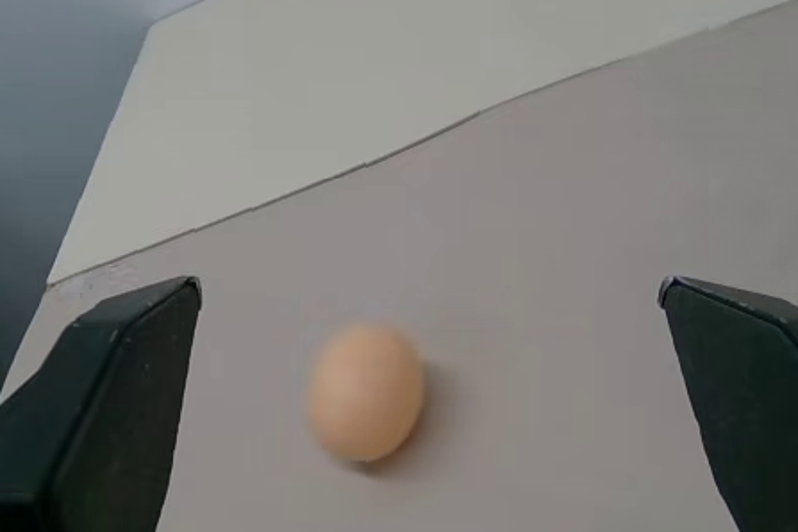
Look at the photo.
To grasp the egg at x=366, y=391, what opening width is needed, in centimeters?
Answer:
4.7 centimeters
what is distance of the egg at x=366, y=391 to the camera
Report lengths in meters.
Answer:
0.232 meters
